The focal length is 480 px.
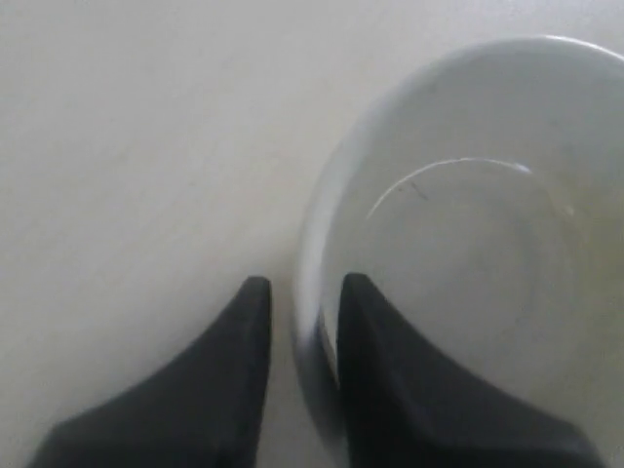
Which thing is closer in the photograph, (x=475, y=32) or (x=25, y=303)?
(x=25, y=303)

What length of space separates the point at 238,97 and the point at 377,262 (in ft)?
0.23

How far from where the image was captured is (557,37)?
0.18 m

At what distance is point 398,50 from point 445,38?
0.02m

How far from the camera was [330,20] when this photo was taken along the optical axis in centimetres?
16.5

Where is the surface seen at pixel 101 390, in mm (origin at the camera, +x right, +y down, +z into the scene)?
(-56, 48, 130)

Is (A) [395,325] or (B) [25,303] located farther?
(B) [25,303]

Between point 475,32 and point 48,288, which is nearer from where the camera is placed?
point 48,288

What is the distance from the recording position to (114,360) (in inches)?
5.21

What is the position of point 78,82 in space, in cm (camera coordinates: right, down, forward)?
(-6.7, -3.8, 14.0)

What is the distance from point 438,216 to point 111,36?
0.12 metres

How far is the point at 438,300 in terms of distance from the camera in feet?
0.53

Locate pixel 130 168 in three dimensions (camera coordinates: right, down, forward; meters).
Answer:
(-0.053, -0.013, 0.141)

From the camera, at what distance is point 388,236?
15.9 centimetres

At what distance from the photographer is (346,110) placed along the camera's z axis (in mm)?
162

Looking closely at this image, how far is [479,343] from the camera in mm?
163

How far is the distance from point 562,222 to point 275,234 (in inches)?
4.04

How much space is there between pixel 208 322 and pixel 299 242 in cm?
3.6

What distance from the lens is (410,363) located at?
77mm

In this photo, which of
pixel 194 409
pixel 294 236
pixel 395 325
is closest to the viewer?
pixel 194 409

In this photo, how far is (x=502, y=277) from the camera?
166 millimetres

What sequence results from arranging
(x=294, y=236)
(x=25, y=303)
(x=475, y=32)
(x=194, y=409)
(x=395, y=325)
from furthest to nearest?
(x=475, y=32), (x=294, y=236), (x=25, y=303), (x=395, y=325), (x=194, y=409)
